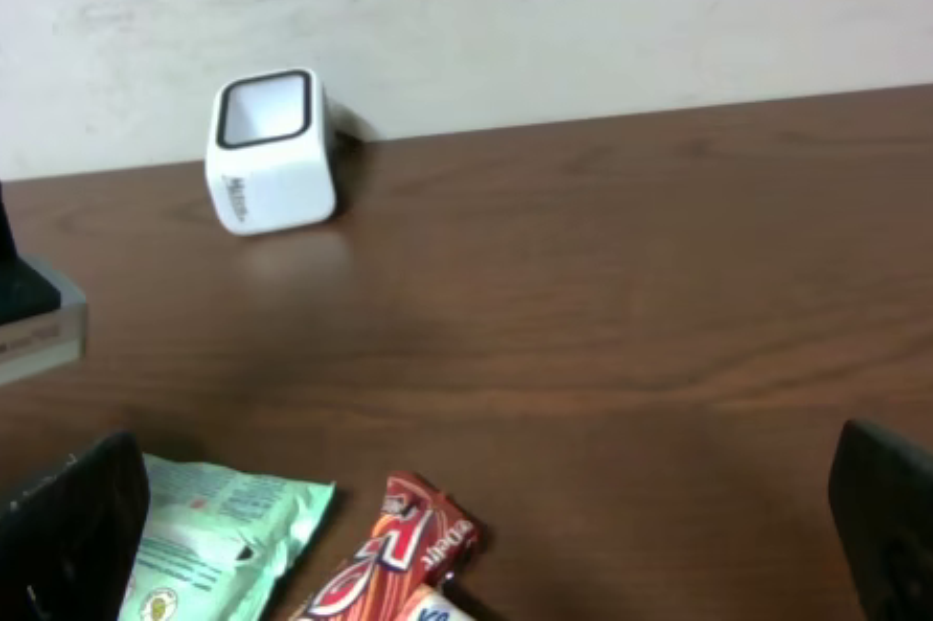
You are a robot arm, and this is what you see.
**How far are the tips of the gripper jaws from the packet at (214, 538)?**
20.3 cm

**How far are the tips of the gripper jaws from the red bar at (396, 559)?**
16.4 cm

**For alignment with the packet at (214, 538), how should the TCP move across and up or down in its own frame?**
left: 10.1 cm, then down: 13.6 cm

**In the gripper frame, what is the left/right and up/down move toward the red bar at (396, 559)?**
left: 3.0 cm, then down: 12.9 cm

